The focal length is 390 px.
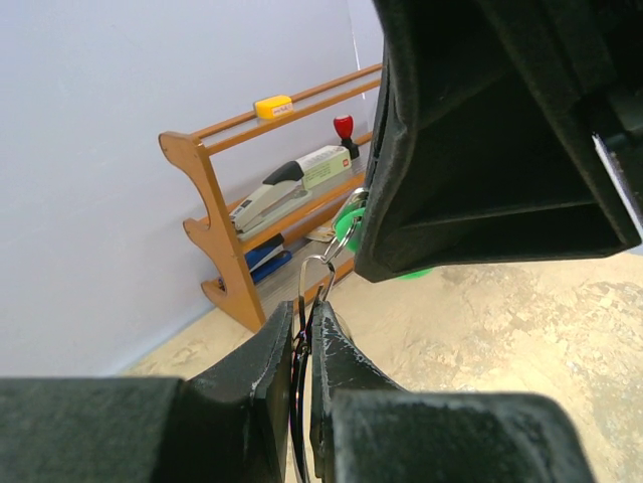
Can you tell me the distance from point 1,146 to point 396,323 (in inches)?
21.70

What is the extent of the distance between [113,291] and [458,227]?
0.611 meters

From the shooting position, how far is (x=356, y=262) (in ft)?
0.439

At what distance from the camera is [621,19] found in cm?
5.5

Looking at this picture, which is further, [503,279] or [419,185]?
[503,279]

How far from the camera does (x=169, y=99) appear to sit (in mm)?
583

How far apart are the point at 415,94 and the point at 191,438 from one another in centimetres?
5.7

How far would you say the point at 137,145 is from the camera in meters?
0.570

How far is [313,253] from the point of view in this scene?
2.497 ft

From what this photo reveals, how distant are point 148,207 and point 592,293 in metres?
0.651

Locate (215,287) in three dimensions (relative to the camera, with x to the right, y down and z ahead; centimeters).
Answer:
(-18.9, 7.2, 66.4)

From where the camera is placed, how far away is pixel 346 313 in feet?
1.960

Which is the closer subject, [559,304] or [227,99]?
[559,304]

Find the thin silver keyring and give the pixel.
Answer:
(313, 272)

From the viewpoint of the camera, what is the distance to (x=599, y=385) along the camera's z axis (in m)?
0.412

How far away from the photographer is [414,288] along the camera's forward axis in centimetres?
61.1

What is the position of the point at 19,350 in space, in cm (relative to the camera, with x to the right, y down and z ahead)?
(-42.2, 14.5, 53.1)

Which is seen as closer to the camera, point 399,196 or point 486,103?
point 486,103
